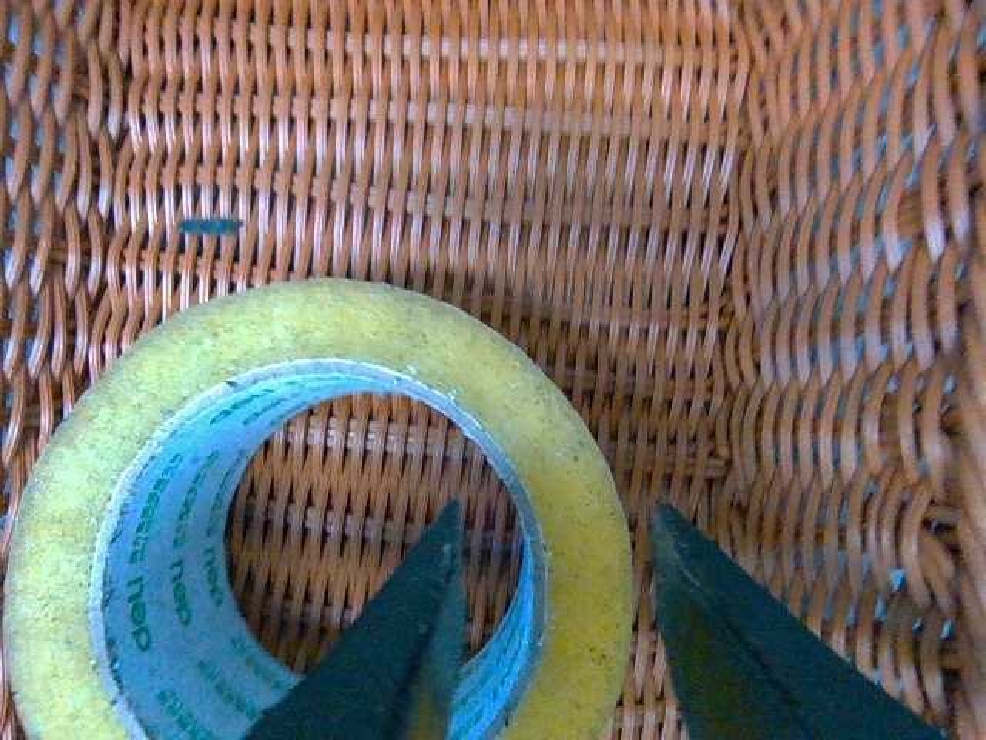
If this photo were printed on thin paper and viewed from the front, which side would the tape at 131,643 be on, right or left?

Left

From the wrist camera's view, which side of the tape at 131,643 faces away from the gripper: right or left?

Left

Is the basket at 714,207 closer to the image's right edge than to its left edge?

Yes

